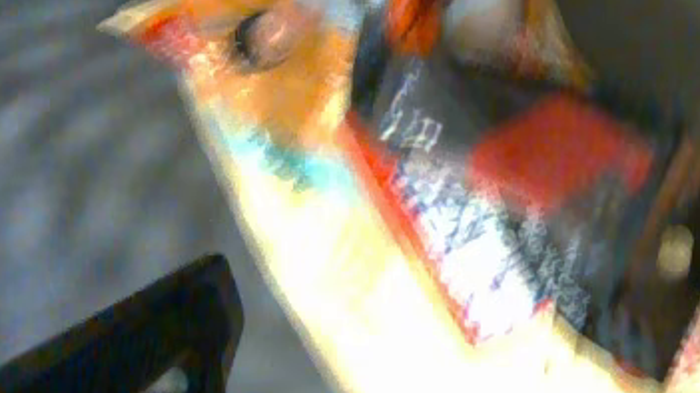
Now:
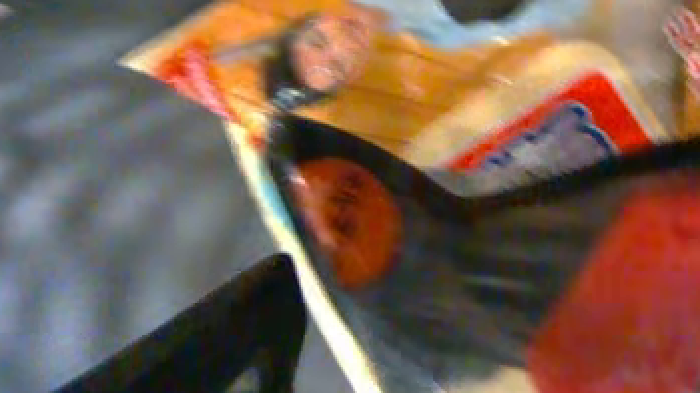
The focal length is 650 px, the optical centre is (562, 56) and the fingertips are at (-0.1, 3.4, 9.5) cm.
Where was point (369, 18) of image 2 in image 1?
[309, 16]
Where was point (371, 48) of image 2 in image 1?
[308, 37]
